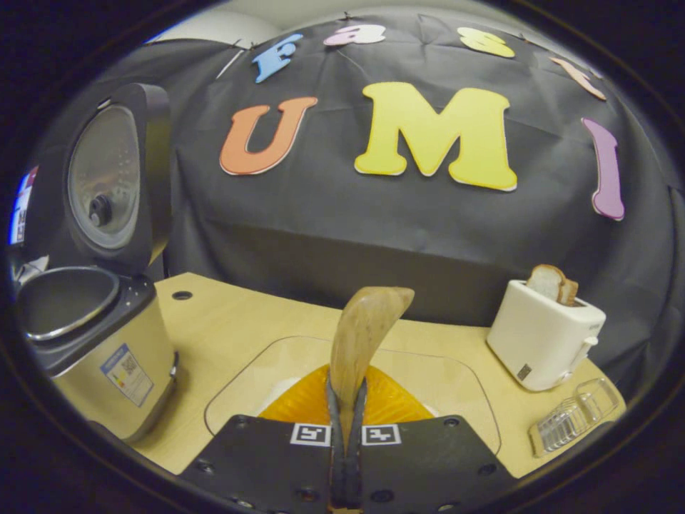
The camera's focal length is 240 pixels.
Give me the direct distance from the wooden spoon at column 360, row 335 to the orange dish at column 404, row 407.
(A) 5 centimeters
(B) 3 centimeters
(A)
Give me the direct distance from the spot at pixel column 271, row 415 to the spot at pixel column 337, row 365.
(A) 9 centimeters
(B) 4 centimeters
(B)
Give me the direct distance from the spot at pixel column 456, row 301 to the spot at pixel column 486, row 273.
(A) 10 centimeters
(B) 17 centimeters
(A)
